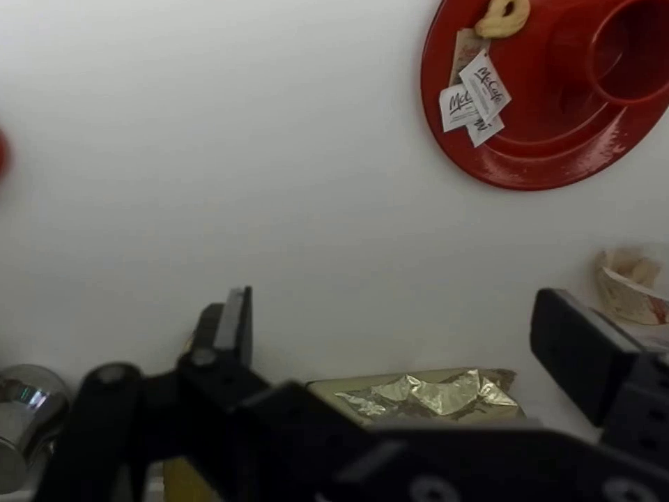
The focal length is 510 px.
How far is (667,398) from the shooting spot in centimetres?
10.3

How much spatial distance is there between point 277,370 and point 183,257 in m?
0.198

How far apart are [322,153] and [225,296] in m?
0.212

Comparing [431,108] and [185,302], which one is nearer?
[431,108]

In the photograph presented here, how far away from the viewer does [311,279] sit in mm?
620

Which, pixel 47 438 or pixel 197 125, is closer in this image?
pixel 197 125

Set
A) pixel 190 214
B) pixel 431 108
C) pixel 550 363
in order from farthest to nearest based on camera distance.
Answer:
pixel 190 214, pixel 431 108, pixel 550 363

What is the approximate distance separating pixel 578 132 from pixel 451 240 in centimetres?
17.3

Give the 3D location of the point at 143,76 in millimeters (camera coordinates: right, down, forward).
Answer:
(-195, -179, 508)

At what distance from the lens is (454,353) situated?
2.246 ft

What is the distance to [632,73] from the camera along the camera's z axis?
537mm

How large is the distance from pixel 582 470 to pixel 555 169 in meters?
0.547

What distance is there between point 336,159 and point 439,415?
1.166 ft

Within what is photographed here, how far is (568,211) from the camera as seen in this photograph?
612mm

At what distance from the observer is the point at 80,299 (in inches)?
23.88

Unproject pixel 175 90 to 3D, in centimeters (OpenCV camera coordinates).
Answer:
(-16.5, -16.5, 51.7)

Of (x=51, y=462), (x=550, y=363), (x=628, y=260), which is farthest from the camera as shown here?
(x=628, y=260)

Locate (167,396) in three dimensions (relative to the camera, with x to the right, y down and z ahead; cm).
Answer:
(-3.7, 3.2, 11.0)

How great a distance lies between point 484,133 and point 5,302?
0.595 meters

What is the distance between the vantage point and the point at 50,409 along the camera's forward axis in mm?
617

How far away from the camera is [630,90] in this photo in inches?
20.81

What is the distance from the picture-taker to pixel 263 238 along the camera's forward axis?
23.30 inches
